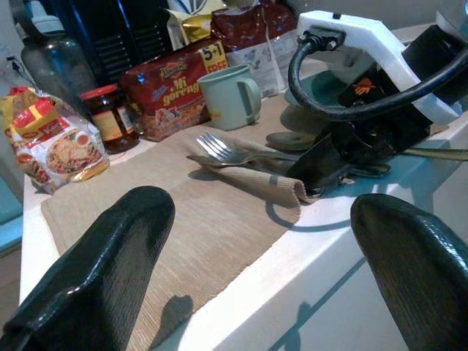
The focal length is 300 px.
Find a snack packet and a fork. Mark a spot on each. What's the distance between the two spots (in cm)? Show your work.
Snack packet: at (57, 145), depth ≈ 39.3 cm
Fork: at (213, 145), depth ≈ 33.6 cm
Difference across the image ≈ 21.3 cm
Depth difference = 39.3 − 33.6 = 5.7 cm
Distance = √(difference across the image² + depth difference²) = √(21.3² + 5.7²) = 22.0 cm
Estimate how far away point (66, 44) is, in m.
0.479
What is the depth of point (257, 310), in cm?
15.9
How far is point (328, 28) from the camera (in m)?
0.181
